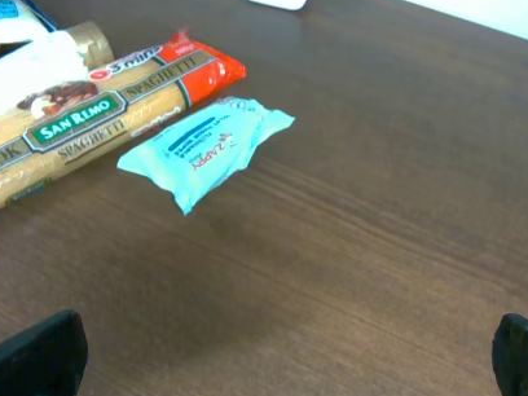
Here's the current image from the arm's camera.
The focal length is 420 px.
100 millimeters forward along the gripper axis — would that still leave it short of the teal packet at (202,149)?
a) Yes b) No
a

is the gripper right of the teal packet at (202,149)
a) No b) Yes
b

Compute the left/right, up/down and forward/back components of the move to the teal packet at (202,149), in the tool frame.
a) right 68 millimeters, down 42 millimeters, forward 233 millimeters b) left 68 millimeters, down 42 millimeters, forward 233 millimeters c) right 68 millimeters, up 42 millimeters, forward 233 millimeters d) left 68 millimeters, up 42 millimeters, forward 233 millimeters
b

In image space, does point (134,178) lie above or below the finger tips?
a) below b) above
b

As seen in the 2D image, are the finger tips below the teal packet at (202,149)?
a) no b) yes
b

